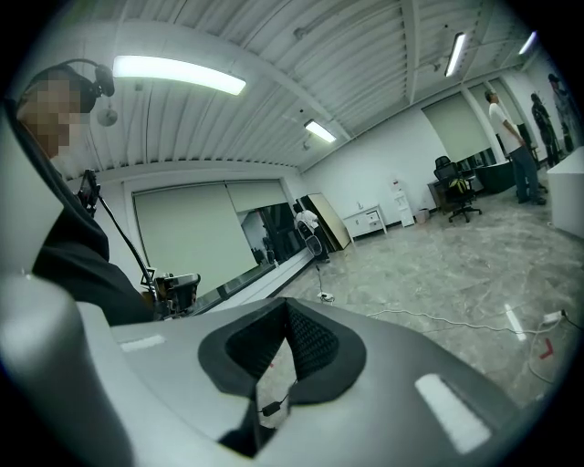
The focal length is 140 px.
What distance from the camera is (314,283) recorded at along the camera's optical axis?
2.49 metres

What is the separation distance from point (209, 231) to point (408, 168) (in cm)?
493.1

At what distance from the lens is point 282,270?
118.72 inches

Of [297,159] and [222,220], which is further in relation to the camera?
[297,159]

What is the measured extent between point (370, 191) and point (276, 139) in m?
2.93

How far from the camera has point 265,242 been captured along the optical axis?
3260mm

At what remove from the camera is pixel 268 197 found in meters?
3.68

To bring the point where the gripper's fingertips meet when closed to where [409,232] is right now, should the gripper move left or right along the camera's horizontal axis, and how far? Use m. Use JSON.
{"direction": "right", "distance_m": 2.702}

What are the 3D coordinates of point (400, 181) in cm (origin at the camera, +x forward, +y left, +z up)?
(302.2, -300.9, 133.8)

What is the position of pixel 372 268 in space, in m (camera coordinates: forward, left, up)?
(1.993, -1.359, -0.617)

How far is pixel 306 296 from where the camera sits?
83.59 inches

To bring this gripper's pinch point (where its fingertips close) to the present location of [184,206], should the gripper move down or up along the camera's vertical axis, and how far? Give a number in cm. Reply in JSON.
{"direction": "up", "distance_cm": 48.6}

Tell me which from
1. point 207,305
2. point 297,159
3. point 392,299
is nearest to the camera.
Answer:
point 392,299

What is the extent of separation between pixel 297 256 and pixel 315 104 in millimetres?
3310

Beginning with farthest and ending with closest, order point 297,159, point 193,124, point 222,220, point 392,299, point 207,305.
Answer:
point 297,159
point 222,220
point 207,305
point 193,124
point 392,299

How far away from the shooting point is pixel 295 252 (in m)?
3.88

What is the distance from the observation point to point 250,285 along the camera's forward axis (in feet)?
8.62

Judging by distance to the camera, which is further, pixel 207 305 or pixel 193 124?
pixel 207 305

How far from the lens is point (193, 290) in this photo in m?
0.37

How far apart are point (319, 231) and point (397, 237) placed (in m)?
1.80

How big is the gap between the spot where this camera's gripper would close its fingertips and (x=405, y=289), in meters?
1.78

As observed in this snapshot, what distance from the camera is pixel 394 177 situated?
2.87 meters

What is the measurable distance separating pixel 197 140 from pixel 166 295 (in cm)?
243.7

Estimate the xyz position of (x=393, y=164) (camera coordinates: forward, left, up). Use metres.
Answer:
(3.001, -2.842, 1.785)

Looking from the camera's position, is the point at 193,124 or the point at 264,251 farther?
the point at 264,251

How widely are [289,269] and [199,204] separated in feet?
7.67

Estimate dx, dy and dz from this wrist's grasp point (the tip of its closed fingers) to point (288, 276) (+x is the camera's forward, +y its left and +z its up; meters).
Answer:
(2.911, -0.009, -0.991)
